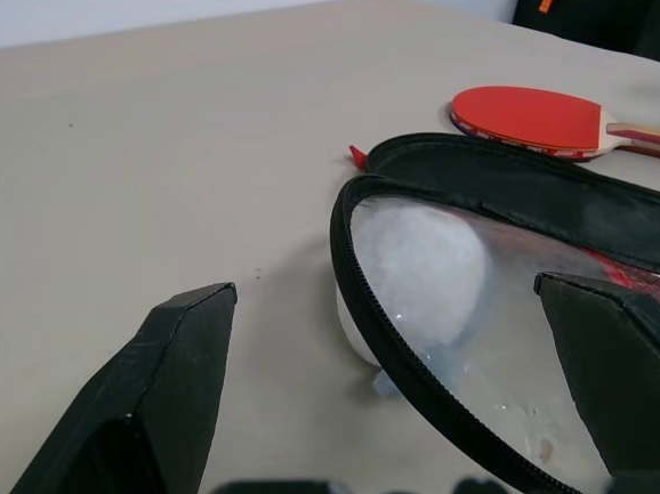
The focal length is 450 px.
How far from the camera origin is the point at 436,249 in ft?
0.55

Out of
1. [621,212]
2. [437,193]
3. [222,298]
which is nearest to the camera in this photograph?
[222,298]

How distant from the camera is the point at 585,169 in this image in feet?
1.09

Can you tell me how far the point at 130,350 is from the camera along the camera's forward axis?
0.225 ft

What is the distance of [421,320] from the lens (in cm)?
16.1

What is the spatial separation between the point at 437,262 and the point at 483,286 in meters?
0.02

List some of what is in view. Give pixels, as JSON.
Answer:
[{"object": "clear window", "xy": [417, 265]}]

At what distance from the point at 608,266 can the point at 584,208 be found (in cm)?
10.5

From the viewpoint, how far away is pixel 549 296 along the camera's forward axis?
9.9cm

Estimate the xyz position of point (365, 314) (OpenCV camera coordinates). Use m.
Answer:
(0.009, 0.018, 0.118)

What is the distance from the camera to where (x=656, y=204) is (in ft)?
0.99

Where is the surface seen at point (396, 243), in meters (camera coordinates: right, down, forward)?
(0.025, -0.001, 0.170)

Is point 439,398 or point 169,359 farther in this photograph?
point 439,398

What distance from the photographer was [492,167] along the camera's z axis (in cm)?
33.4

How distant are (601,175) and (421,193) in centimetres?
20.3

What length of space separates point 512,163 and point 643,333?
29.7 centimetres

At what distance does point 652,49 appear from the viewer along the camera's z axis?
889mm

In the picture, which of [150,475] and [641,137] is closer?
[150,475]
